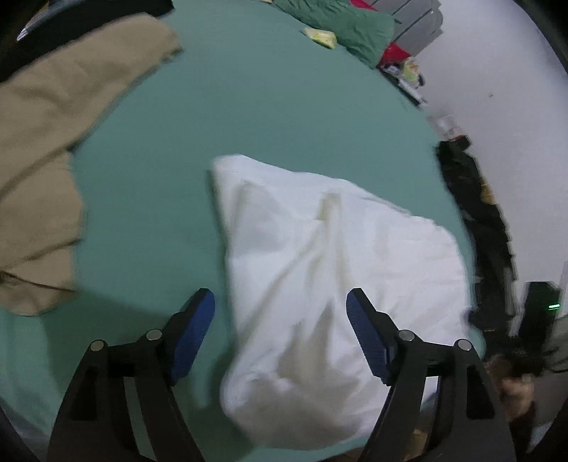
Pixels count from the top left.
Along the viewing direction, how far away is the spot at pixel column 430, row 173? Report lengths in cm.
43.5
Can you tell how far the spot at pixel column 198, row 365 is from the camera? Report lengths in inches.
3.5
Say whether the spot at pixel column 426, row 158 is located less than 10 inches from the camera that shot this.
nope
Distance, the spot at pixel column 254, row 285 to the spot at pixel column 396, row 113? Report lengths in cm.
66.6
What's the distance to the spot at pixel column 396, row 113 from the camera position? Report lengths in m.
0.518
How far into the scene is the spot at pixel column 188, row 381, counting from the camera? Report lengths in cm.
8.2
